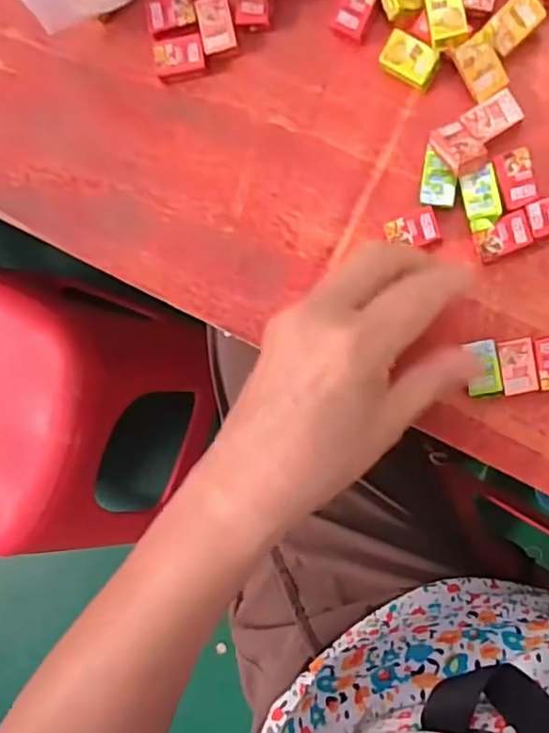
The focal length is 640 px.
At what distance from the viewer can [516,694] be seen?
288 mm

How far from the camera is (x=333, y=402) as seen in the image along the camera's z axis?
0.802ft

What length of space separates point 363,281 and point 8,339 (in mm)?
562

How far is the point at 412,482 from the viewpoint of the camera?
1.479 ft

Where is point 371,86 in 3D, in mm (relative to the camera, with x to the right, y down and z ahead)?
(51, -134, 340)

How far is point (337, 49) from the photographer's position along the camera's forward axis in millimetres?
345

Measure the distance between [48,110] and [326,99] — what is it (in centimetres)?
14.8

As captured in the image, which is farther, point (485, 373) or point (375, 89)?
point (375, 89)

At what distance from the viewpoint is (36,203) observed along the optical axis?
38.3 centimetres

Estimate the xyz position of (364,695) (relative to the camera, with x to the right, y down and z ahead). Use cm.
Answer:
(5.2, 19.1, 34.3)

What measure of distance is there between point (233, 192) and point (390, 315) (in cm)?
14.3

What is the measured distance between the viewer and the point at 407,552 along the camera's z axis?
440mm

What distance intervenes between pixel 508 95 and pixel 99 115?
0.208 metres

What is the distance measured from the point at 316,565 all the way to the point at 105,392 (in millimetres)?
365

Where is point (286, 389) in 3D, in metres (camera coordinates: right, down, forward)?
(0.006, 0.010, 0.253)

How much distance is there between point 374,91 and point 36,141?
7.11 inches

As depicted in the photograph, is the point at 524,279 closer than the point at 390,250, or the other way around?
the point at 390,250

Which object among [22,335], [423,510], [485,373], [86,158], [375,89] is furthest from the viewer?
[22,335]

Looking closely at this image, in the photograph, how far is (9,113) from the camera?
390 mm

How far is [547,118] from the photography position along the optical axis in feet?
1.040

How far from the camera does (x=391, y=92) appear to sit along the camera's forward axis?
0.336 meters

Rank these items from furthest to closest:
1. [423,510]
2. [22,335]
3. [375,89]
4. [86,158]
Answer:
[22,335]
[423,510]
[86,158]
[375,89]
